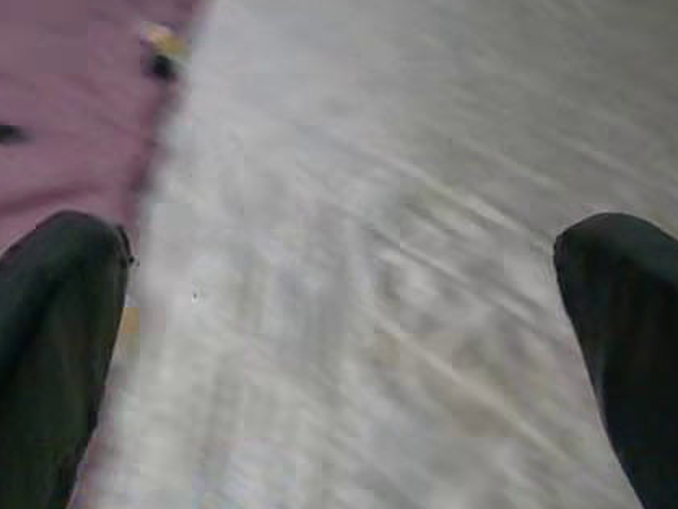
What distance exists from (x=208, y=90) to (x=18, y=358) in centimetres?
78.3

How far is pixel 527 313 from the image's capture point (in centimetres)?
57.5

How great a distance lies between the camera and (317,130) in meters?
0.757

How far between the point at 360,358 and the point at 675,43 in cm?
78.4

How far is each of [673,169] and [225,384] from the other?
0.552 m

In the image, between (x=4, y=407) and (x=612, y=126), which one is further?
(x=612, y=126)

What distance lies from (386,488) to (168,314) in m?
0.219

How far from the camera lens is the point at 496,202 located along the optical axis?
26.90 inches

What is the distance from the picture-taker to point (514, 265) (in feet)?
2.022

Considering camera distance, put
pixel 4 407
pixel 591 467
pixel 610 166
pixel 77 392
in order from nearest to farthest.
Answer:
pixel 4 407
pixel 77 392
pixel 591 467
pixel 610 166

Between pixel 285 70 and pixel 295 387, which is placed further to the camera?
pixel 285 70

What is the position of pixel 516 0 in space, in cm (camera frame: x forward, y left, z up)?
(108.4, -29.3, 41.9)

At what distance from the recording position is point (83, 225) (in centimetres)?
8.8

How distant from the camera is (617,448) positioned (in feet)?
0.306

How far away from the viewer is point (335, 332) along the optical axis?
543 mm

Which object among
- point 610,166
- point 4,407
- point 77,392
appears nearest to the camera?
point 4,407

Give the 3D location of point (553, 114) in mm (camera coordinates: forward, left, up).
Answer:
(819, -262, 172)

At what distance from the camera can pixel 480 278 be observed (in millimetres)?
600

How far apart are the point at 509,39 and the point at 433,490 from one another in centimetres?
72.1

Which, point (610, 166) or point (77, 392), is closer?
point (77, 392)

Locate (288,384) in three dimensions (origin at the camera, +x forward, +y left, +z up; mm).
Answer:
(504, 38, -96)

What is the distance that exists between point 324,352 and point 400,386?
64 mm

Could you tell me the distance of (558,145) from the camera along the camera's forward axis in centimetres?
76.9
